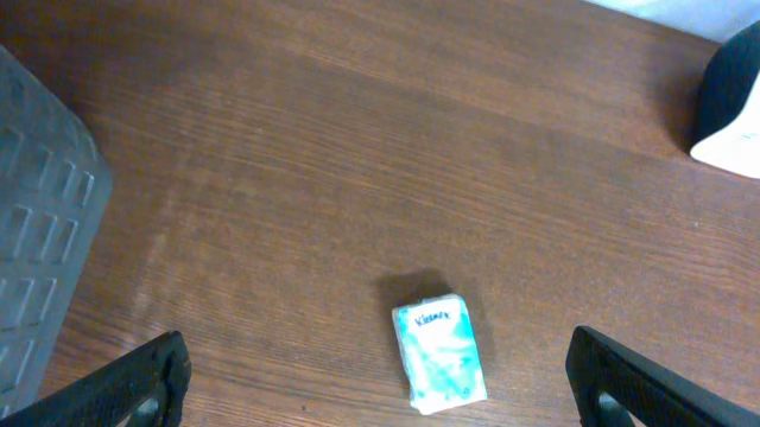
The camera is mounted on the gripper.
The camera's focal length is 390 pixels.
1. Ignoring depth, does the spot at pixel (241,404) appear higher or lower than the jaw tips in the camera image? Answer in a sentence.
In the camera image, the spot at pixel (241,404) appears lower than the jaw tips.
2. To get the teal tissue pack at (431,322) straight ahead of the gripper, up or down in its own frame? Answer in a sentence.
For pointing at the teal tissue pack at (431,322), the required vertical shift in the gripper's frame is down.
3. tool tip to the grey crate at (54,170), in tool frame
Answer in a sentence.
Reaching the grey crate means the fingers travel 18.3 cm left, 0.1 cm up and 13.1 cm forward.
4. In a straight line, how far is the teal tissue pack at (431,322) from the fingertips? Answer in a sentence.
The separation between the fingertips and the teal tissue pack measures 19.3 cm.
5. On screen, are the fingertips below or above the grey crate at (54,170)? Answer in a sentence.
In the picture, the fingertips are below the grey crate at (54,170).
